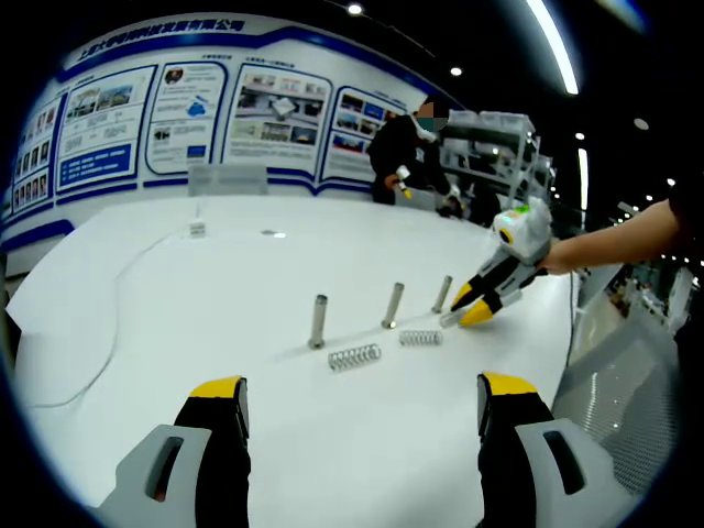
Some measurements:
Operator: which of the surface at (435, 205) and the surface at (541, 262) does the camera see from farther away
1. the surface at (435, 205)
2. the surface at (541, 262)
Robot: 1
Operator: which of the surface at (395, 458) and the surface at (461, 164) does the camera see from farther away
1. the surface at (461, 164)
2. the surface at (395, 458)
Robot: 1
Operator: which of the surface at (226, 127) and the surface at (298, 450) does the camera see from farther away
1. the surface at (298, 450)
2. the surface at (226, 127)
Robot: 2
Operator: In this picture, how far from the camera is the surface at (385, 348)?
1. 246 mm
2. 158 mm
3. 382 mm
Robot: 1
